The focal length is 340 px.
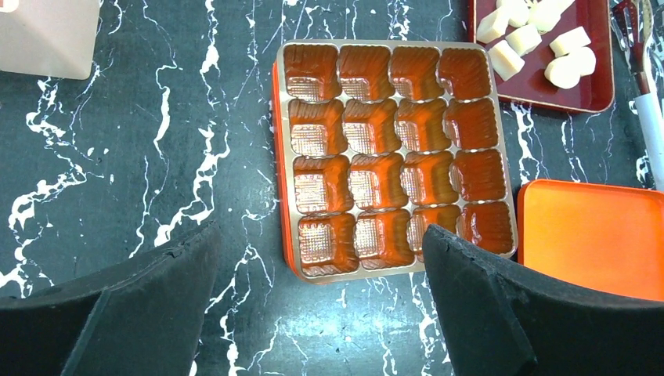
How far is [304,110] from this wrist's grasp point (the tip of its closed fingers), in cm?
14.1

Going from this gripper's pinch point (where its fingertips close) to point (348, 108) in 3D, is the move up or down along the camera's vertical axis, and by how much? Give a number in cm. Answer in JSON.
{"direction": "up", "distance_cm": 8.4}

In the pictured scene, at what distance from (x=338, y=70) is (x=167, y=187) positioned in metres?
0.171

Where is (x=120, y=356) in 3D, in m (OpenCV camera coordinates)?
(-0.047, 0.038, 0.077)

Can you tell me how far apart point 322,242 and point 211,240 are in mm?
153

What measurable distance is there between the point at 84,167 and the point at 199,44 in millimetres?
144

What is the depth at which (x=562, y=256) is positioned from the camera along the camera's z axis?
0.339 m

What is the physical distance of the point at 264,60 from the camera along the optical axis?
0.314m

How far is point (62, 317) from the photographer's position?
0.060m

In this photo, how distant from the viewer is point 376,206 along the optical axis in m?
0.296

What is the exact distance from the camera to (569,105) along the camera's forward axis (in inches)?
14.51

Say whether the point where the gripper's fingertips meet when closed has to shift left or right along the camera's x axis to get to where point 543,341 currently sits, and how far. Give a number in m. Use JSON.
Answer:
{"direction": "right", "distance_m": 0.046}

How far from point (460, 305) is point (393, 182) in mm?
177

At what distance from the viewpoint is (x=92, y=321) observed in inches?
2.66

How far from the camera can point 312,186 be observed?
0.290 metres

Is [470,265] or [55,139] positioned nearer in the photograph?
[470,265]

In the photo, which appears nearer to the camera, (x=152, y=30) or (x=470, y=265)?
(x=470, y=265)

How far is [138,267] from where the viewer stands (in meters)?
0.093

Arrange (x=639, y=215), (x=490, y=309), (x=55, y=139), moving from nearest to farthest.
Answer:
(x=490, y=309), (x=55, y=139), (x=639, y=215)

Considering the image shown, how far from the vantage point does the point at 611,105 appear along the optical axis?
15.09 inches

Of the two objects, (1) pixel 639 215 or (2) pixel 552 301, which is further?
(1) pixel 639 215

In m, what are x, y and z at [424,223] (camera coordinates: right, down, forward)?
(0.087, 0.029, 0.300)

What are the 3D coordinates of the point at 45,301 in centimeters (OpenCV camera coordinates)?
(-5.3, 2.1, 6.3)

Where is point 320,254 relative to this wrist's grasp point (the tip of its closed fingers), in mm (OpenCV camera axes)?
(-2, 34, 130)

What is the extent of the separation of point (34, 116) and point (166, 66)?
0.111 meters

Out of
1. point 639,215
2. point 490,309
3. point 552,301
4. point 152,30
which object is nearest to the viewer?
point 552,301

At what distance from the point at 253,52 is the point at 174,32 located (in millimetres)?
71
